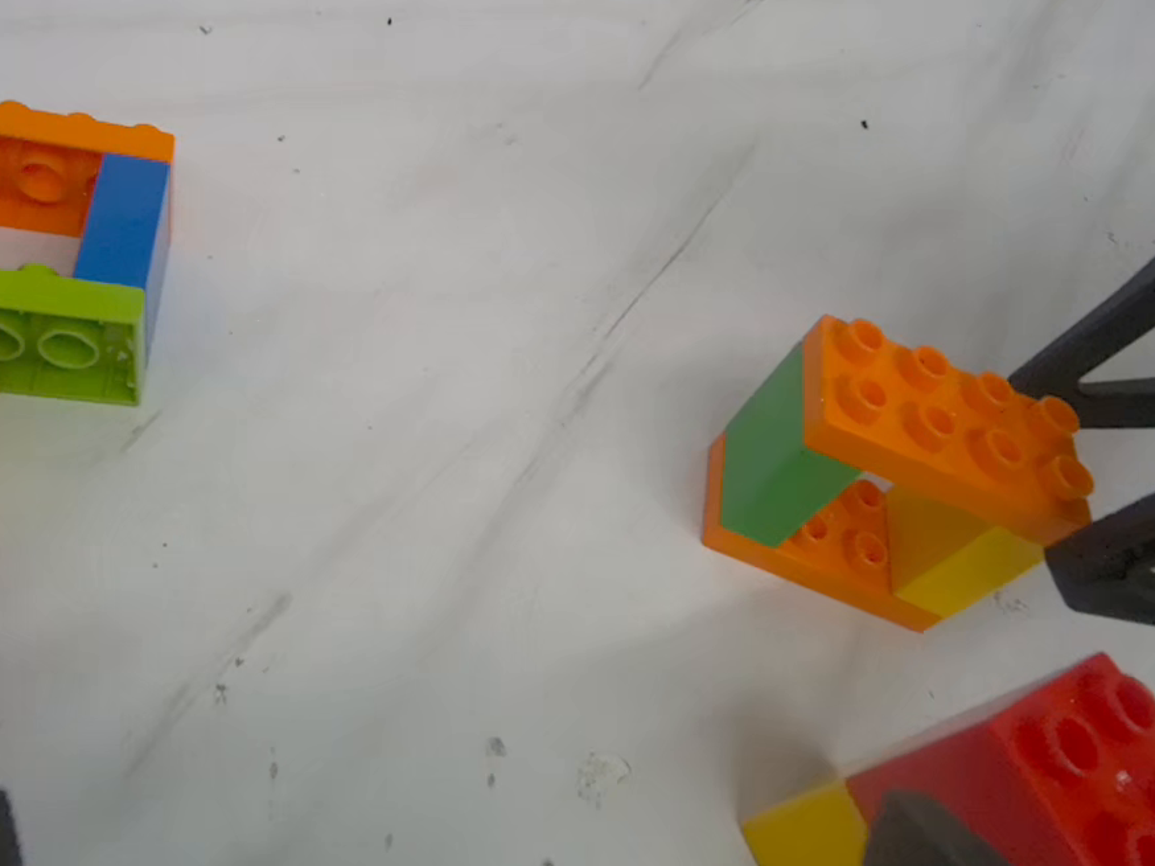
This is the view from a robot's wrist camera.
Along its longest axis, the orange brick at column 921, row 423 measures seven centimetres.
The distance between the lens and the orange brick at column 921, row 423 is nineteen centimetres.
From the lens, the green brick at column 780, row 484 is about twenty centimetres away.
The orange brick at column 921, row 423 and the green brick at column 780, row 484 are three centimetres apart.
